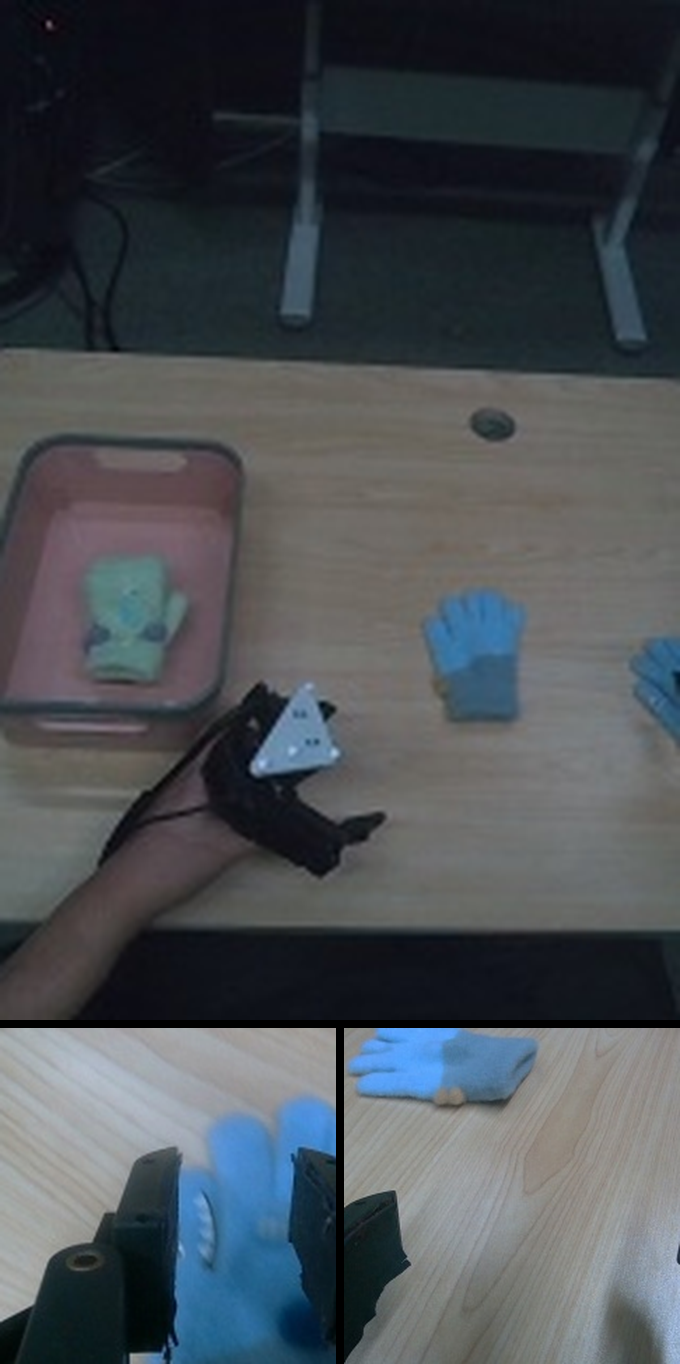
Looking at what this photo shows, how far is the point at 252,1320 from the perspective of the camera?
12.7cm

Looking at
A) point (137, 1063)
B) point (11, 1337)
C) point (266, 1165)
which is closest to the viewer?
point (11, 1337)

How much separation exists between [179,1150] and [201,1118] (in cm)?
1.5

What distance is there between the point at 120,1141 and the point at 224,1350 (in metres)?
0.078

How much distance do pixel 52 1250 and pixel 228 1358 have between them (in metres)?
0.065

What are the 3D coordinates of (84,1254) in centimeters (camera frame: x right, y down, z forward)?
(-1.2, 0.9, 7.0)

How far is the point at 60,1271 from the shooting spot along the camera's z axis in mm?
66

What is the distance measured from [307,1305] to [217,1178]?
0.047 m

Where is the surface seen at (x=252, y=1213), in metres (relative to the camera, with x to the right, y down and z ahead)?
(0.025, 0.005, 0.138)

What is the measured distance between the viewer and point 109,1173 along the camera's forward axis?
160 mm

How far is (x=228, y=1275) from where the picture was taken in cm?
13.3

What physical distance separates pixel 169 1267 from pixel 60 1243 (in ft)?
0.279

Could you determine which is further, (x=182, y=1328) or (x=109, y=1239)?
(x=182, y=1328)

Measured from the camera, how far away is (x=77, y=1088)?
174 millimetres

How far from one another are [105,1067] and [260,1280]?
0.100 m

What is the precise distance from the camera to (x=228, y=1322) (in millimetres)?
128

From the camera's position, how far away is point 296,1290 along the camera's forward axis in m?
0.126

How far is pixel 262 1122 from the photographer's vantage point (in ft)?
0.519

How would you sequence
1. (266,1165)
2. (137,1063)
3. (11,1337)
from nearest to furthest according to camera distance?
(11,1337), (266,1165), (137,1063)

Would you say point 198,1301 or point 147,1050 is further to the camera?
point 147,1050

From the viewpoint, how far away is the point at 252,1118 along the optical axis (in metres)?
0.158

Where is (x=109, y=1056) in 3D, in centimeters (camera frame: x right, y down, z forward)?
(-2.3, -5.4, 17.8)
